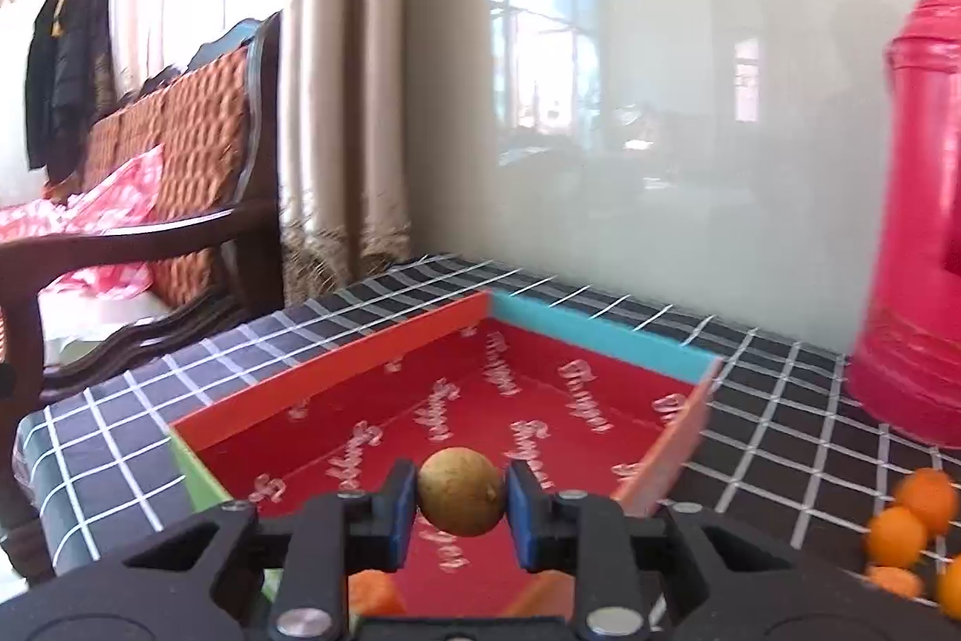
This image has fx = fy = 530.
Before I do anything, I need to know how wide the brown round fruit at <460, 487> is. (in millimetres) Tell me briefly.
20 mm or so.

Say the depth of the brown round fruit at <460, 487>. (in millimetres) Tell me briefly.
It's 116 mm away.

